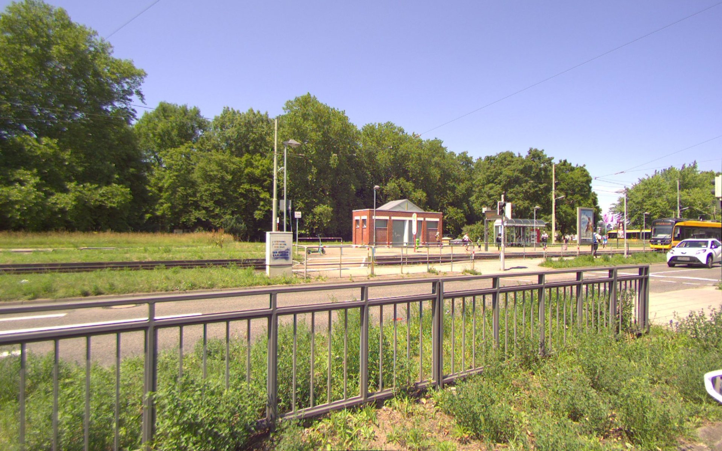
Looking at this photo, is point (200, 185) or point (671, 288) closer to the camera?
point (671, 288)

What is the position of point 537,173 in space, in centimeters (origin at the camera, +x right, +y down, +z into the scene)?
(2933, -885, 6267)

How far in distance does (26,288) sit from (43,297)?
482 mm

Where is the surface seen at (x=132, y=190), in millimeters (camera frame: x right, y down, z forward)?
(-28795, -4501, 46120)

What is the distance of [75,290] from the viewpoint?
854 cm

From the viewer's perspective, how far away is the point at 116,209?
125 ft

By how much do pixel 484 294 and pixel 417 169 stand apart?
6328cm

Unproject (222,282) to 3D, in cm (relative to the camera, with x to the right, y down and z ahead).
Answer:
(-386, 142, 1012)

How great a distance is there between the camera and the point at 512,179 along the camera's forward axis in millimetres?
63751

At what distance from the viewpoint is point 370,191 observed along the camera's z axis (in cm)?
7118

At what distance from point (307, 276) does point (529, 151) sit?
5896cm

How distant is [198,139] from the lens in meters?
58.9

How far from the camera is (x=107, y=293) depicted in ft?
28.5

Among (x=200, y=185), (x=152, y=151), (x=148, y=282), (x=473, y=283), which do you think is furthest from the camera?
(x=152, y=151)

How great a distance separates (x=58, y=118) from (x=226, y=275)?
37.8 metres

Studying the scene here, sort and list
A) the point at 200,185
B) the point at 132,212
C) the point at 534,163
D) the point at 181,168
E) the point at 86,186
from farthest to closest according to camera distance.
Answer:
the point at 534,163
the point at 181,168
the point at 200,185
the point at 132,212
the point at 86,186

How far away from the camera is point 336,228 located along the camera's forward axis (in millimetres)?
62382

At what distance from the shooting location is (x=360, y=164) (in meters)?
68.4

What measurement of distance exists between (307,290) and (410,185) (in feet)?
203

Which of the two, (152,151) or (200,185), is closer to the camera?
(200,185)

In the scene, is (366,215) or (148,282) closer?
(148,282)

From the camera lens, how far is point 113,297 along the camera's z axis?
871 cm

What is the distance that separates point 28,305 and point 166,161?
55339 millimetres
